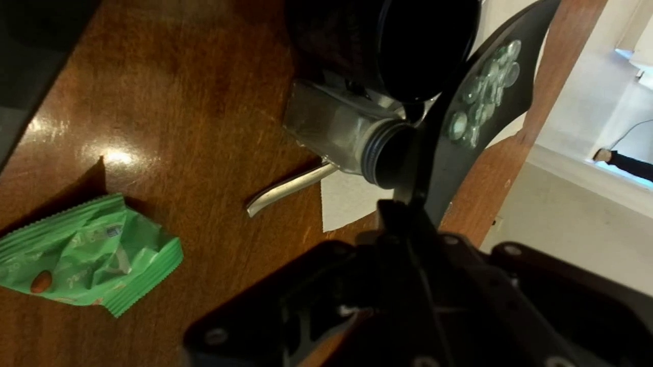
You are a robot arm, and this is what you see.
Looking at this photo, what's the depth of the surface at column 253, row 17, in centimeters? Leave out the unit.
24.0
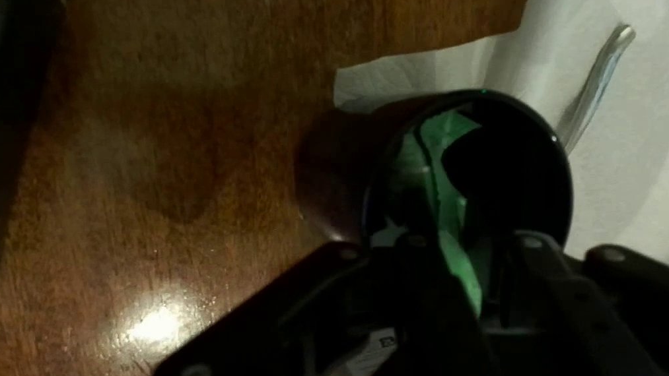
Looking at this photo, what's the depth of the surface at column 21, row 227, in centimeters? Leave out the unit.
20.5
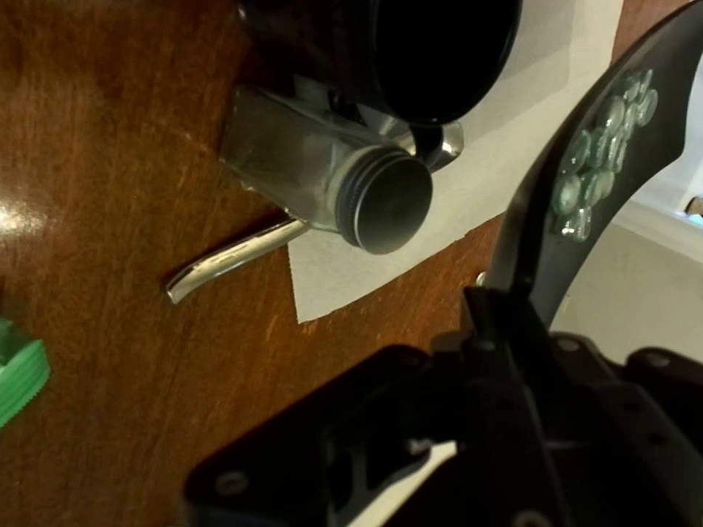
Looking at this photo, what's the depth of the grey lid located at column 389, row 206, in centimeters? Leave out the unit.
20.9
